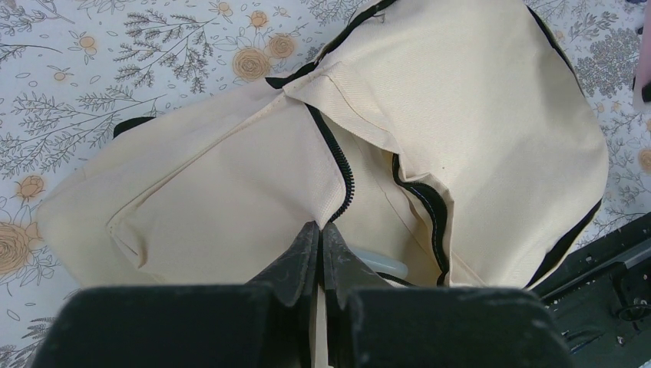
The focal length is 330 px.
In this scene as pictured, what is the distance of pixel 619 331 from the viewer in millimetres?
408

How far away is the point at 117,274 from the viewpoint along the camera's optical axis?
23.1cm

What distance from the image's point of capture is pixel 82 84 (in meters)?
0.312

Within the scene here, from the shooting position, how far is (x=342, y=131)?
0.223 m

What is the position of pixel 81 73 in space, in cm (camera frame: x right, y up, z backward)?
(-23.6, 11.0, -31.3)

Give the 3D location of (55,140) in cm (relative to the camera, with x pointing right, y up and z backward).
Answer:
(-25.0, 4.3, -30.0)

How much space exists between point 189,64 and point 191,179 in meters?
0.191

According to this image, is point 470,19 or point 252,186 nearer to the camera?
point 252,186

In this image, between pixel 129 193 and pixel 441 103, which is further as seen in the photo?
pixel 441 103

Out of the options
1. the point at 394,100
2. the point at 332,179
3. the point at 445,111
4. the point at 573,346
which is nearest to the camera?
the point at 332,179

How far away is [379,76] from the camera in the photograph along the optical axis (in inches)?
8.84

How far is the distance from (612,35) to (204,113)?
1.941 feet

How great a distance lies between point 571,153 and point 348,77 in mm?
205

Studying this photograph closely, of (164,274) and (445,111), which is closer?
(164,274)

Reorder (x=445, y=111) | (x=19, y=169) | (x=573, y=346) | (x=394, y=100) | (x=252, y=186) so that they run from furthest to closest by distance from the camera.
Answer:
1. (x=573, y=346)
2. (x=19, y=169)
3. (x=445, y=111)
4. (x=394, y=100)
5. (x=252, y=186)

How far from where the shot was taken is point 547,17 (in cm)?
46.2

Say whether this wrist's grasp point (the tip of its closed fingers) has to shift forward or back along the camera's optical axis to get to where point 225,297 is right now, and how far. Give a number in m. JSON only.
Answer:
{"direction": "back", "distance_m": 0.116}

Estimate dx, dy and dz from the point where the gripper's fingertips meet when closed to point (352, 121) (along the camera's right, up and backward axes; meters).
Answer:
(0.018, 0.060, -0.055)

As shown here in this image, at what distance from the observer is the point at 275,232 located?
18.9cm

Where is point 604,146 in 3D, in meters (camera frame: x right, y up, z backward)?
(0.232, 0.035, -0.273)

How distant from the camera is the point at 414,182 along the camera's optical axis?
24.1 cm

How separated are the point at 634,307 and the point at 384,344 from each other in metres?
0.558

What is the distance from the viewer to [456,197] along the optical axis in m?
0.265

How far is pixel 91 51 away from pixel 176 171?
216mm

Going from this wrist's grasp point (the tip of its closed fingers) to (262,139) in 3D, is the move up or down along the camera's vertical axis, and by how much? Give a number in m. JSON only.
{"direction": "up", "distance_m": 0.048}

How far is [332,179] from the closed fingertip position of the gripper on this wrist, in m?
0.030

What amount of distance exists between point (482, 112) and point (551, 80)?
71mm
